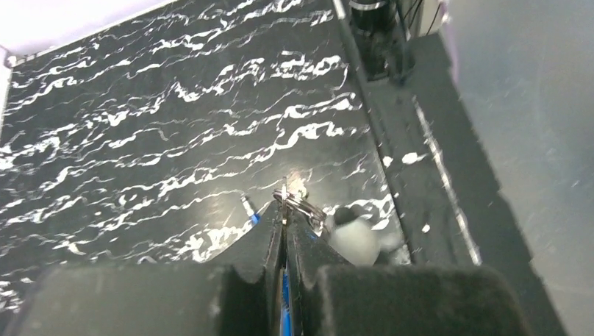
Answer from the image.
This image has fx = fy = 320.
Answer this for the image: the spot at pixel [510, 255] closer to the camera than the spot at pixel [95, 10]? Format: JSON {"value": true}
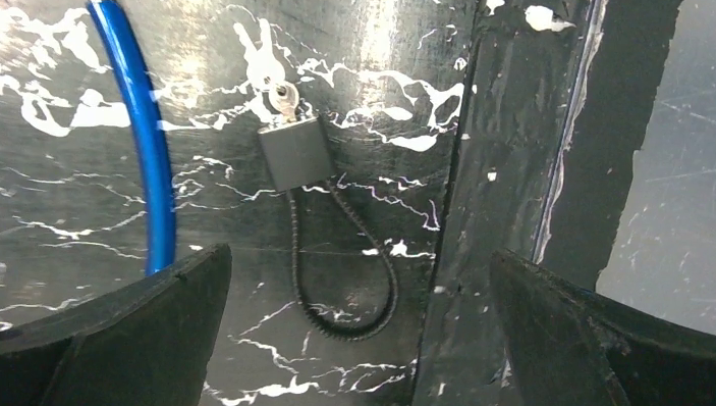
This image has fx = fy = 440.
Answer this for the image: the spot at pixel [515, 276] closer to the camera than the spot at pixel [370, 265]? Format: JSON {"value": true}
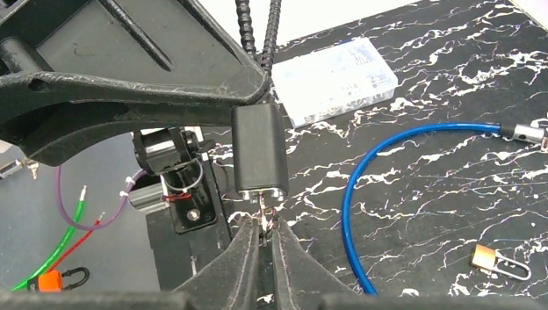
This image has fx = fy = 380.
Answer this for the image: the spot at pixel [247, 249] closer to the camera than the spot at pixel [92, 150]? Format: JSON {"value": true}
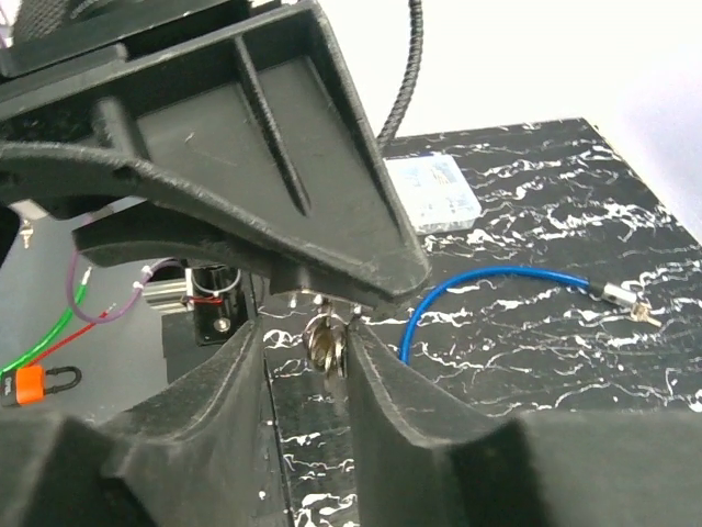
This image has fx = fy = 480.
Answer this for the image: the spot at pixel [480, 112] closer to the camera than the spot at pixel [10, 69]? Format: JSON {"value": false}
